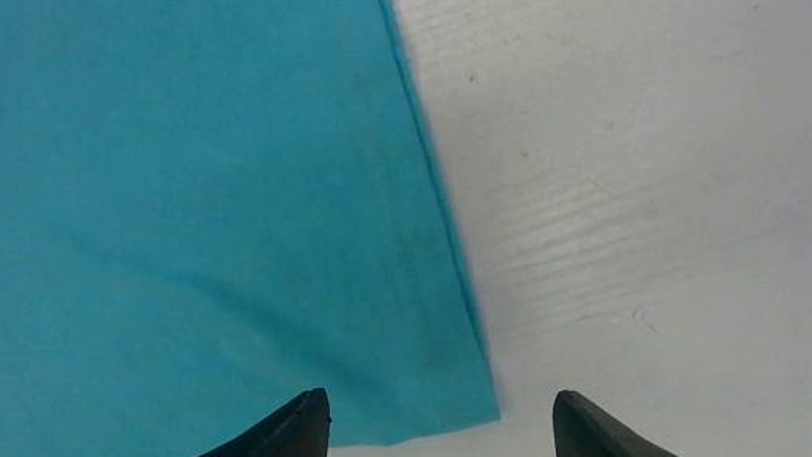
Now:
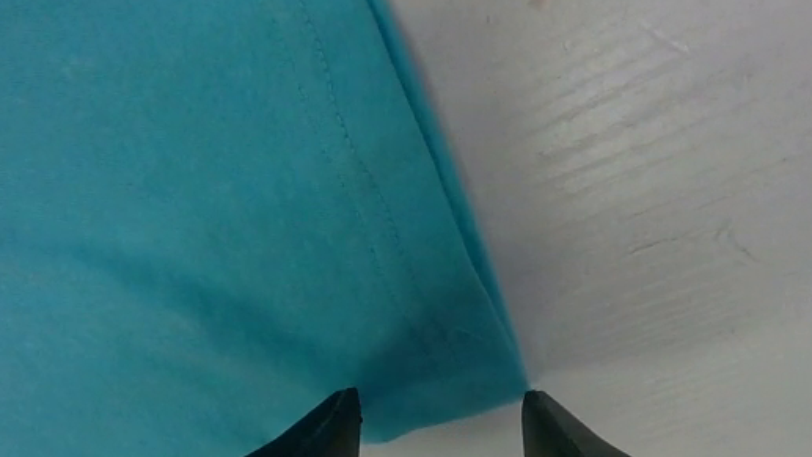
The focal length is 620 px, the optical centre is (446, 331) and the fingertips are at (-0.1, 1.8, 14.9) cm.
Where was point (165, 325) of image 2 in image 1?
[244, 341]
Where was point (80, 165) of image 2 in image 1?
[212, 223]
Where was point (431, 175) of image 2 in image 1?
[447, 255]
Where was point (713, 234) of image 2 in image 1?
[631, 313]
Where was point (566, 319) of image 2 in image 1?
[527, 365]
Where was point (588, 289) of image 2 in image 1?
[544, 344]
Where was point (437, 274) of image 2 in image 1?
[442, 322]
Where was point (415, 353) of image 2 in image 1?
[419, 380]
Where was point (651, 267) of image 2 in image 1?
[589, 332]
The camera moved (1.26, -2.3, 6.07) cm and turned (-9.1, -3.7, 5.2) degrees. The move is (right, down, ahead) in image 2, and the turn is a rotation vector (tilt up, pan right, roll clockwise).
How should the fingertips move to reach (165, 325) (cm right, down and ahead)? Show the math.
In image 1: (244, 341)
Lens distortion: small
Corrected for the turn = (244, 341) rotated by (9.1, 3.7, -5.2) degrees = (283, 259)
Disparity in x = 283 - 165 = 118 px
Pixels from centre = 283 - 446 = -163 px
Depth = (focal length * move right - pixels from centre * move ahead) / disparity = (620 * 1.26 - (-163) * 6.07) / 118 = (781.2 - (-989.41)) / 118 = 1770.61 / 118 = 15.0 cm
Right of the camera = (x - centre x) * depth / focal length = (165 - 446) * 15.0 / 620 = -6.8 cm
Down from the camera = (y - centre y) * depth / focal length = (325 - 331) * 15.0 / 620 = -0.1 cm
Offset = (right, down, depth) - fingertips = (-6.8, -0.1, 15.0) - (-0.1, 1.8, 14.9) = (-6.7, -1.9, 0.1) cm
Is that point where the fingertips would close? no
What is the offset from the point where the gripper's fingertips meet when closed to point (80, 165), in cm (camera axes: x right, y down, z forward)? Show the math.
In image 1: (212, 223)
Lens distortion: small
Corrected for the turn = (212, 223) rotated by (9.1, 3.7, -5.2) degrees = (235, 142)
Disparity in x = 235 - 80 = 155 px
Pixels from centre = 235 - 446 = -211 px
Depth = (focal length * move right - pixels from centre * move ahead) / disparity = (620 * 1.26 - (-211) * 6.07) / 155 = (781.2 - (-1280.77)) / 155 = 2061.97 / 155 = 13.3 cm
Right of the camera = (x - centre x) * depth / focal length = (80 - 446) * 13.3 / 620 = -7.9 cm
Down from the camera = (y - centre y) * depth / focal length = (165 - 331) * 13.3 / 620 = -3.6 cm
Offset = (right, down, depth) - fingertips = (-7.9, -3.6, 13.3) - (-0.1, 1.8, 14.9) = (-7.8, -5.4, -1.6) cm
Is that point where the fingertips would close? no
